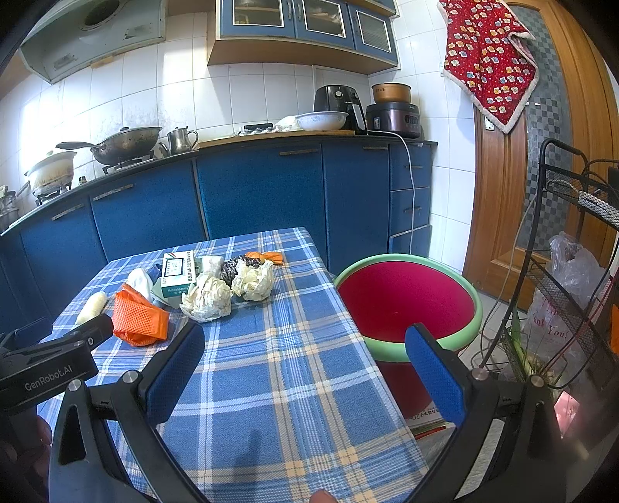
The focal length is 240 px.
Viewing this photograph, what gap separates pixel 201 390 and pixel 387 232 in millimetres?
1144

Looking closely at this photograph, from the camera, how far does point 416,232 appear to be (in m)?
1.296

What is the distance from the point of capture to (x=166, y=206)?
0.649 m

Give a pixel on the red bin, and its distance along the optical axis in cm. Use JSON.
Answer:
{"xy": [406, 300], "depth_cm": 44.6}

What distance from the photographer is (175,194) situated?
0.653m

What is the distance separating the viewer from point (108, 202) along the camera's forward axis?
539 millimetres

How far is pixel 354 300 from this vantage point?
1.431 ft

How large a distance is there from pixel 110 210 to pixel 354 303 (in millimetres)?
759

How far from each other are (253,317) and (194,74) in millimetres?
1299

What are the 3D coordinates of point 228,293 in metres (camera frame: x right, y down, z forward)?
(-0.095, 0.046, 0.276)

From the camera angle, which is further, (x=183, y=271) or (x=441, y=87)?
(x=441, y=87)

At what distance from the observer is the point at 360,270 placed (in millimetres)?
428

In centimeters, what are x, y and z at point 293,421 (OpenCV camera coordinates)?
(-1.1, 13.0, 15.2)

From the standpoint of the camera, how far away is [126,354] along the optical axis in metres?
0.216

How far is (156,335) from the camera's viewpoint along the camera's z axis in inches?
8.95

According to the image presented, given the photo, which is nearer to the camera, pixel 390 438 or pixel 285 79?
pixel 390 438

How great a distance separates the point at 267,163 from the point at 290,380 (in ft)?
2.377

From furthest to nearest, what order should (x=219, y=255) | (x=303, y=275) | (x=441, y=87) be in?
(x=441, y=87) > (x=219, y=255) > (x=303, y=275)
